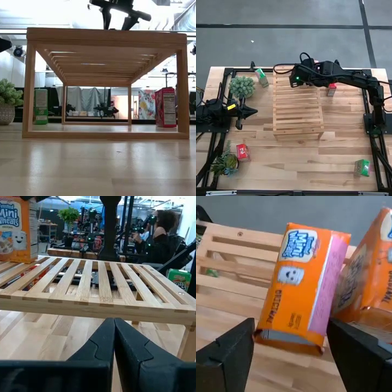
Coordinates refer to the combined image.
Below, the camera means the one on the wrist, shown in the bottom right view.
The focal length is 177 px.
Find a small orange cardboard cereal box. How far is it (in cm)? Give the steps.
Pixel: (302, 286)
Endpoints: (286, 350), (317, 227)
Apparent size = sqrt((317 - 286)^2 + (350 - 227)^2) = 127 px
Actual size ≈ 7.5 cm
Depth = focal length * actual size / apparent size = 177 * 7.5 / 127 = 10.5 cm
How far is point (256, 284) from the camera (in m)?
0.24
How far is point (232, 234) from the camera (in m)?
0.26
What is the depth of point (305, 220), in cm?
149.7
